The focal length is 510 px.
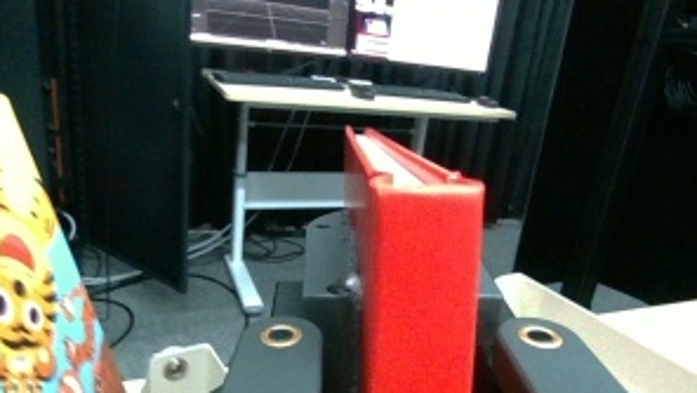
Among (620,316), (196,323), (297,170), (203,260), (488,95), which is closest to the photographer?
(620,316)

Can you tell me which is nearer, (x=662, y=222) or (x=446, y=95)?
(x=662, y=222)

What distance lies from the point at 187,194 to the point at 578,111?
4.029ft

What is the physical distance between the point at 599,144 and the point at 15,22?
1657mm

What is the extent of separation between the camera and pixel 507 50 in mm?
2543

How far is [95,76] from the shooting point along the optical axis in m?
1.604

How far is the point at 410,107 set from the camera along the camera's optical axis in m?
1.751

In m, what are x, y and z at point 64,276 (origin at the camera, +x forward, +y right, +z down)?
(0.159, -0.091, 0.026)

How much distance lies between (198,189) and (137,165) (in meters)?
0.530

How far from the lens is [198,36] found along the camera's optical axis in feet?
5.672

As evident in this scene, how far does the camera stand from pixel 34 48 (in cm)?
115.9

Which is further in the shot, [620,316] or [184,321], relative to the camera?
[184,321]

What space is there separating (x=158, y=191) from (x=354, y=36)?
932mm

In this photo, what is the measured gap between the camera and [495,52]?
8.262 ft

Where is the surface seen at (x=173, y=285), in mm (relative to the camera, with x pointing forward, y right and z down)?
(1641, -575, 294)

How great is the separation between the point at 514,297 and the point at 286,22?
1741 mm

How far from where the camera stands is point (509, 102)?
2.654 meters

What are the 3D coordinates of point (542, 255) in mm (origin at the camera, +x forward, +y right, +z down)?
(1738, 657, 201)

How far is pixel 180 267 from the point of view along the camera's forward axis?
160.0 centimetres

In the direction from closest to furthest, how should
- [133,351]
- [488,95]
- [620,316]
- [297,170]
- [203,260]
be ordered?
[620,316] < [133,351] < [203,260] < [297,170] < [488,95]

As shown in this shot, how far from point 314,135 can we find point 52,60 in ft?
3.285

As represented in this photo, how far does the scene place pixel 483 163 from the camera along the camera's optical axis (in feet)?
8.908

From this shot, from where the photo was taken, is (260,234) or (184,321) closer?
(184,321)
